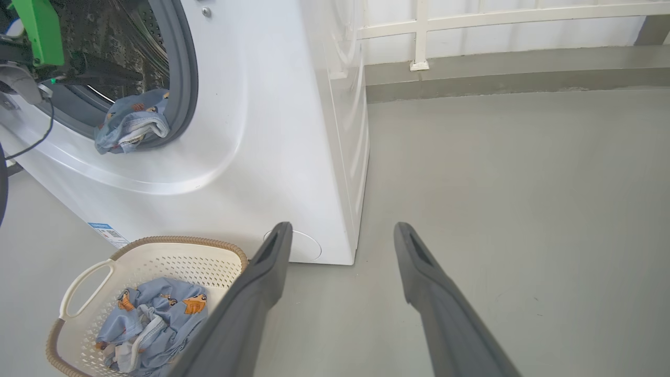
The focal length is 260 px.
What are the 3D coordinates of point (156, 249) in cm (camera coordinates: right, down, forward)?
(-32.7, 11.3, 46.9)

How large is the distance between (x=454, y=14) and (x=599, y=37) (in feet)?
1.842

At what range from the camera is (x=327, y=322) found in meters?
0.427

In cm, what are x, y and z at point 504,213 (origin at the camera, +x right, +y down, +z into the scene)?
(34.9, 5.1, 51.8)

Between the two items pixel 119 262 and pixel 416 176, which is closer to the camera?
pixel 119 262

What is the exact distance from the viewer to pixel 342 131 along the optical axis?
35.2cm

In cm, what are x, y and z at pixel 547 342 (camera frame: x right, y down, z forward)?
(30.5, 21.9, 35.0)

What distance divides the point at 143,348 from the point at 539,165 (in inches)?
34.32

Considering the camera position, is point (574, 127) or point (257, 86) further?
point (574, 127)

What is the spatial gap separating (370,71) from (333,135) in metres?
0.820

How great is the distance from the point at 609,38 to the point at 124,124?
4.802ft

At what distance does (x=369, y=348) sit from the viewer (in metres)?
0.388

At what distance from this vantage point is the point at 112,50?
0.531 meters

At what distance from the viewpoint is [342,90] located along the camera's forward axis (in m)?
0.350

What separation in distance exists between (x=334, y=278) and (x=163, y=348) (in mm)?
301

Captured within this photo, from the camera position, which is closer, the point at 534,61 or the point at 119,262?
the point at 119,262

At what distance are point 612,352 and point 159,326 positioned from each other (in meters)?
0.671

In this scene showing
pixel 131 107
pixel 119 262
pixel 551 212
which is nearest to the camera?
pixel 131 107

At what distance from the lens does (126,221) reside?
19.40 inches

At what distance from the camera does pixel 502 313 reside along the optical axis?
388 mm

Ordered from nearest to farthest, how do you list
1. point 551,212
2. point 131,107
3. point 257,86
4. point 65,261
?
point 257,86, point 131,107, point 551,212, point 65,261

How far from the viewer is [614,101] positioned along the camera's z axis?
2.376ft

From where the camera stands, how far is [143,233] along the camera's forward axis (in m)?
0.516
